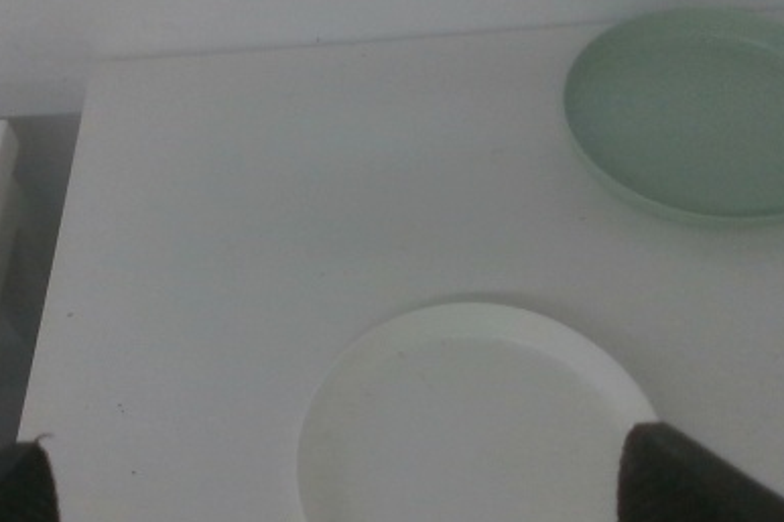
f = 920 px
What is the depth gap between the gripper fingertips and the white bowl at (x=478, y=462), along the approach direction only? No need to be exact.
0.31 metres.
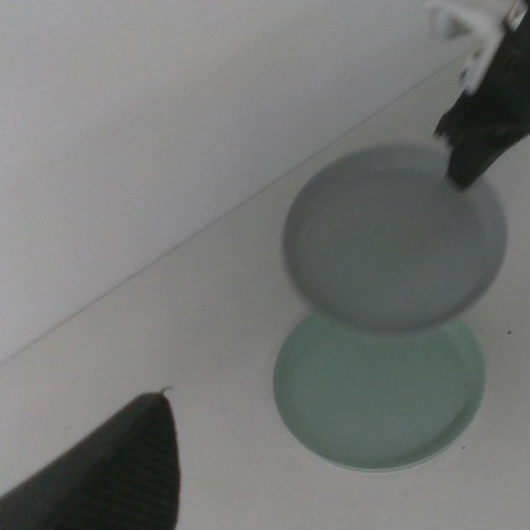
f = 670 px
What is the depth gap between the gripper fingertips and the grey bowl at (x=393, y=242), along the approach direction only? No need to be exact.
0.42 metres.
